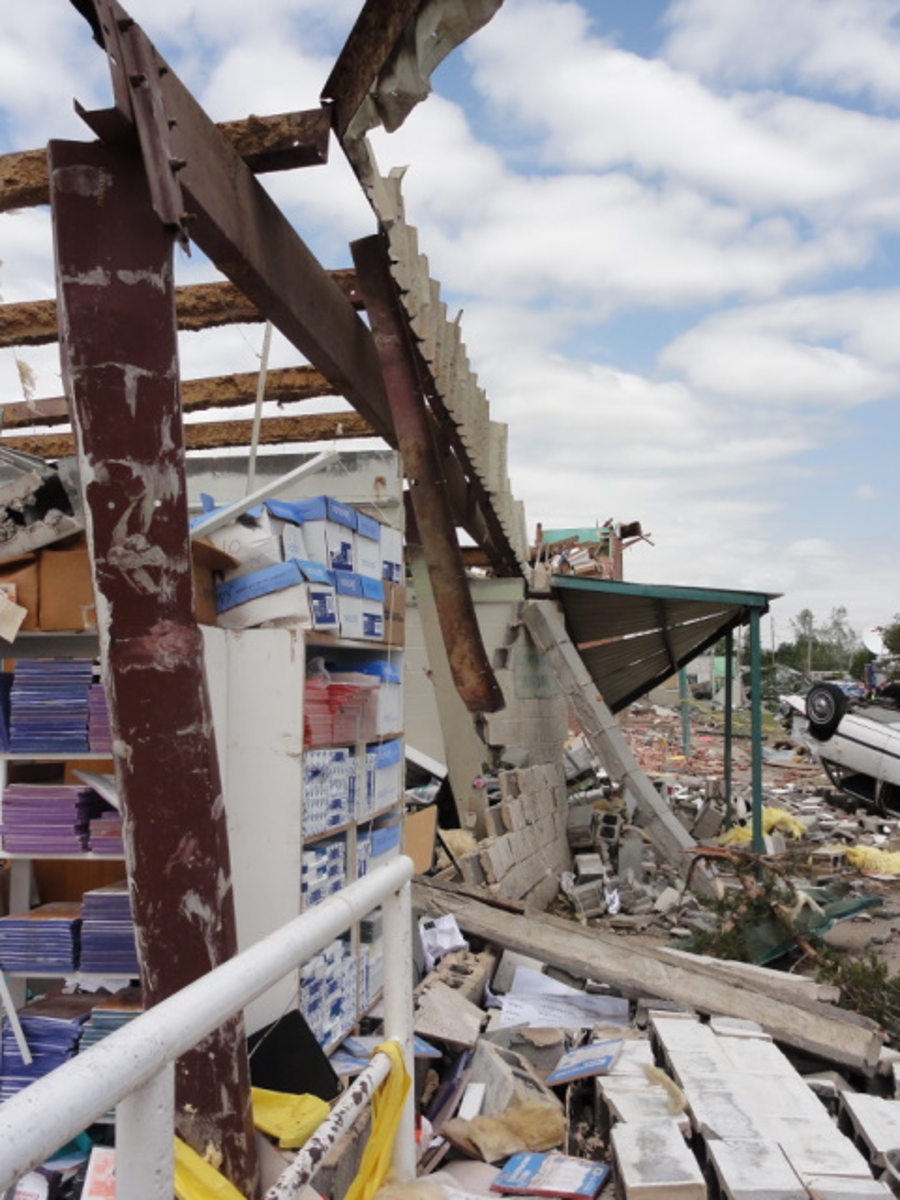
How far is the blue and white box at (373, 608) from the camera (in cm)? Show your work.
Opposite edges: (371, 578), (375, 639)
True size ≈ 31.5 cm
Size in the image = √((375 − 371)² + (639 − 578)²) = 61 px
Focal length ≈ 980 px
Depth = focal length × true size ÷ size in the image = 980 × 31.5 ÷ 61 = 506.1 cm
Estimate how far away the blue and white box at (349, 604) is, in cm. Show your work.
Opposite edges: (347, 571), (352, 638)
True size ≈ 32.1 cm
Size in the image = √((352 − 347)² + (638 − 571)²) = 67 px
Depth = focal length × true size ÷ size in the image = 980 × 32.1 ÷ 67 = 469.5 cm
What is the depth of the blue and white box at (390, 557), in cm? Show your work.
Opposite edges: (391, 527), (392, 582)
True size ≈ 30.4 cm
Size in the image = √((392 − 391)² + (582 − 527)²) = 55 px
Depth = focal length × true size ÷ size in the image = 980 × 30.4 ÷ 55 = 541.7 cm
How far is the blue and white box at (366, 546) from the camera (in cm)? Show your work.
Opposite edges: (367, 515), (368, 577)
True size ≈ 31.6 cm
Size in the image = √((368 − 367)² + (577 − 515)²) = 62 px
Depth = focal length × true size ÷ size in the image = 980 × 31.6 ÷ 62 = 499.5 cm
